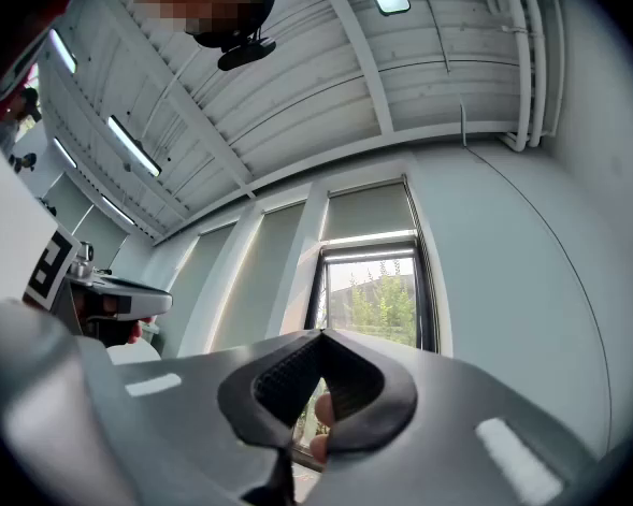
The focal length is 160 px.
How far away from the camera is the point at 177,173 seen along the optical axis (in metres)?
1.977

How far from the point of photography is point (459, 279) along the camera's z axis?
0.534m

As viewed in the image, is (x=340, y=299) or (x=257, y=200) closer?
(x=340, y=299)

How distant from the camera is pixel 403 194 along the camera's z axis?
118.5cm

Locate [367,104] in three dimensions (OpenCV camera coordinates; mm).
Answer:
(426, -1278, 1065)

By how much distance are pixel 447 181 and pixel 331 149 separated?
98.4 centimetres

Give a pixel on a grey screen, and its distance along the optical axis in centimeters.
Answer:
(371,214), 122.4 centimeters

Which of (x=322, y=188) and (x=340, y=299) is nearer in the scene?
(x=340, y=299)

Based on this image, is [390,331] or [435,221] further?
[390,331]

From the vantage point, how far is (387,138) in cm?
111.3

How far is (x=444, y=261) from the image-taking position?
23.77 inches

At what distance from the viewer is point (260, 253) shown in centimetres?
155.7

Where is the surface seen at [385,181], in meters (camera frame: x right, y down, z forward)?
(0.618, -0.650, 1.322)

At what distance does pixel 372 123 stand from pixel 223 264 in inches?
75.65

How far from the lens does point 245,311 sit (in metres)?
1.242

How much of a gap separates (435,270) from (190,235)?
3.759 meters

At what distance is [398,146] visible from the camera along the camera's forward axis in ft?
4.195

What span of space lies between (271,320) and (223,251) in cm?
112.6
